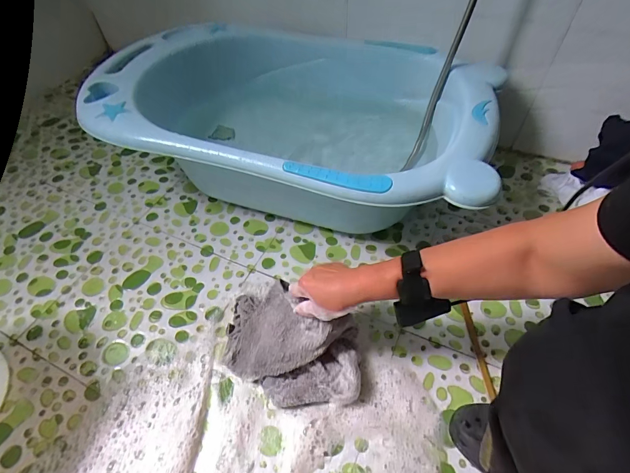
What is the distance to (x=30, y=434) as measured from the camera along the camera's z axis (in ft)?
1.70

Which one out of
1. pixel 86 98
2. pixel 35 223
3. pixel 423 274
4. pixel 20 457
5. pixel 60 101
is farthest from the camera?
pixel 60 101

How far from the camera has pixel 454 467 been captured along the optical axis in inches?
18.73

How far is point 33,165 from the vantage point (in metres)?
0.88

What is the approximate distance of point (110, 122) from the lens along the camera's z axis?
2.085 ft

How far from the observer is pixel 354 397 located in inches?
20.11

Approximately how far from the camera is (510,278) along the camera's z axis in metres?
0.39

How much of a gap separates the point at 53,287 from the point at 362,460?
0.63 metres

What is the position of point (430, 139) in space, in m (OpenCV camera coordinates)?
(0.265, -0.224, 0.813)

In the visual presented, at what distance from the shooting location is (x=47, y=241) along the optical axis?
29.08 inches

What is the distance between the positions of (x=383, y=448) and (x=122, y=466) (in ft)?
1.18

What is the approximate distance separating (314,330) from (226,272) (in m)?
0.24

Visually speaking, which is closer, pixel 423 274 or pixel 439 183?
pixel 423 274

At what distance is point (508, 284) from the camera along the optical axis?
0.39 metres

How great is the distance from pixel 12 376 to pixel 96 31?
1060 millimetres

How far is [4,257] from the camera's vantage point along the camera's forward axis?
2.349 feet

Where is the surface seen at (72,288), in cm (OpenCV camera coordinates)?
(-46.1, 9.9, 67.0)

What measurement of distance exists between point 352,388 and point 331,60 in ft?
2.35

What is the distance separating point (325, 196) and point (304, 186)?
0.04m

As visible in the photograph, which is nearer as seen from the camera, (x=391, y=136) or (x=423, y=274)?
(x=423, y=274)

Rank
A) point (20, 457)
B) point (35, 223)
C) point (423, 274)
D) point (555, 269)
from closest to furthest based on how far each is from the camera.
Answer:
point (555, 269) → point (423, 274) → point (20, 457) → point (35, 223)

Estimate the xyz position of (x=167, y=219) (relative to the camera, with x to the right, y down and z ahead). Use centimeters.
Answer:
(-32.2, -3.8, 77.3)

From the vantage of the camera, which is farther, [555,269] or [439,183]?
[439,183]
